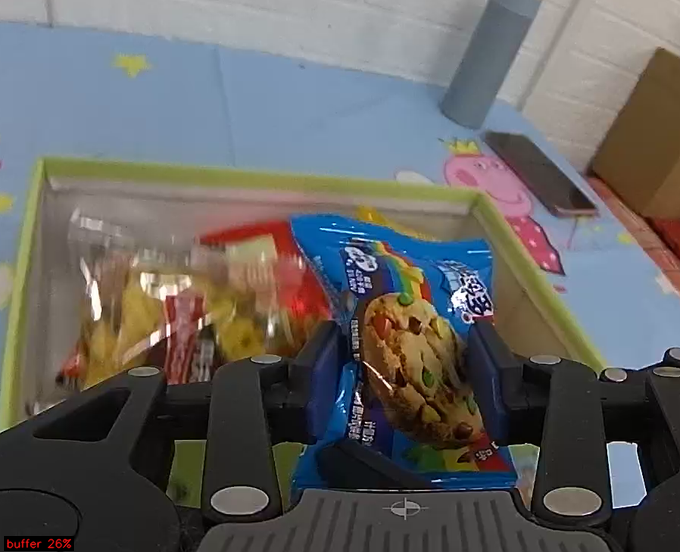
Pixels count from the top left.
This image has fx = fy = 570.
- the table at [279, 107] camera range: 0.557 meters.
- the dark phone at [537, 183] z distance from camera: 0.614 meters.
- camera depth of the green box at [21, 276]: 0.210 meters.
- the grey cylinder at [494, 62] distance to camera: 0.622 meters.
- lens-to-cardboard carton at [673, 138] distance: 0.767 meters.
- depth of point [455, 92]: 0.665 meters.
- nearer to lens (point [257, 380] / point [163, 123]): Point [257, 380].
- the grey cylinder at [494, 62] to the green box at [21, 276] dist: 0.579 meters.
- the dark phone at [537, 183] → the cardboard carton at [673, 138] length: 0.353 meters.
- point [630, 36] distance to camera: 0.747 meters.
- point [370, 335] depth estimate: 0.140 meters.
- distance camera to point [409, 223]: 0.374 meters.
